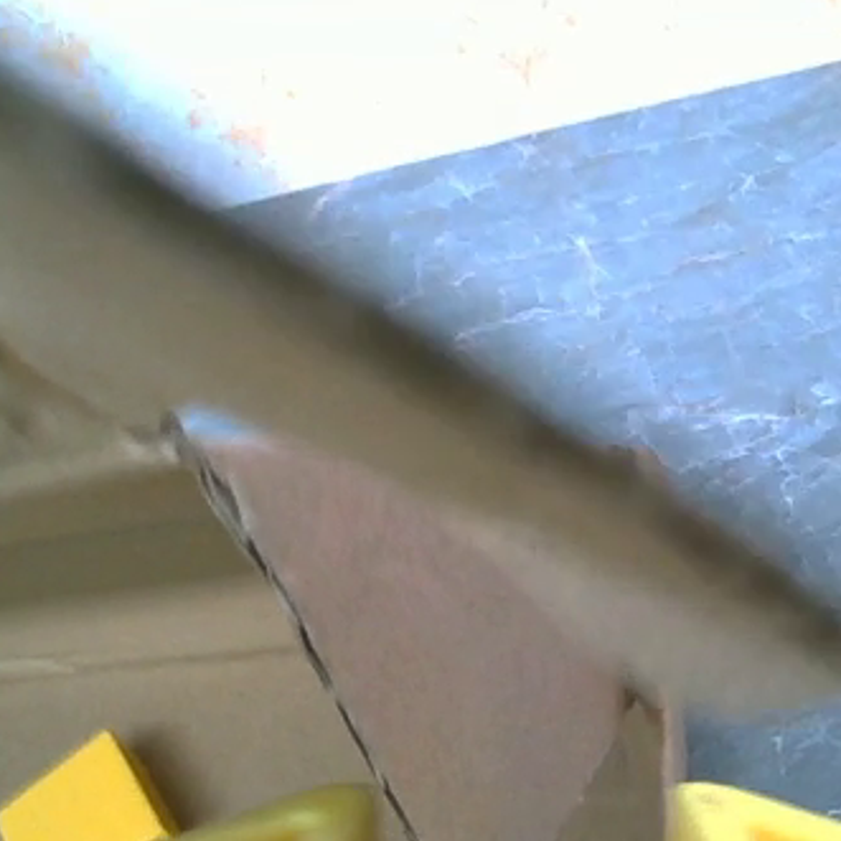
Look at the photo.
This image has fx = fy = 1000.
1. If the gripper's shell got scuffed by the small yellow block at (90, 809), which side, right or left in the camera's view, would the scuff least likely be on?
Right
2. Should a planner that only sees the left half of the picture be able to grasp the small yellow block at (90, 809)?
Yes
